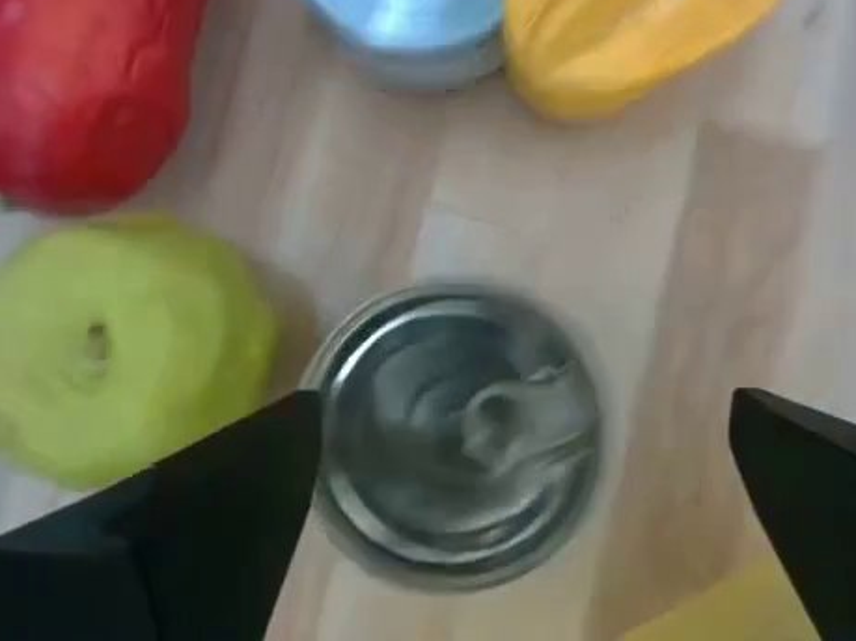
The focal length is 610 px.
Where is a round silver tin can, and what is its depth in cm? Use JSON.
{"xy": [448, 373], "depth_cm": 16.2}
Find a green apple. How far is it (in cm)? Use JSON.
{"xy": [122, 332], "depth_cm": 13.8}
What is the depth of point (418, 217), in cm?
20.9
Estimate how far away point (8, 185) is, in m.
0.162
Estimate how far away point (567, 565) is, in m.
0.204
